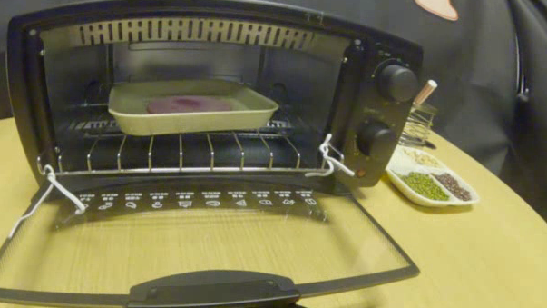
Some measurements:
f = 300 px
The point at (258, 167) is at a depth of 28.0 cm.
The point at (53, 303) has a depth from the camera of 9.7 cm.
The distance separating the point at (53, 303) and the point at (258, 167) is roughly 21.8 cm.
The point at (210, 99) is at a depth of 34.1 cm.
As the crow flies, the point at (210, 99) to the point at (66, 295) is 28.5 cm.
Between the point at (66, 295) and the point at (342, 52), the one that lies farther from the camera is the point at (342, 52).
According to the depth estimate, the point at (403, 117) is 28.3 cm from the camera.
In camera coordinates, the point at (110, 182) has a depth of 22.5 cm.
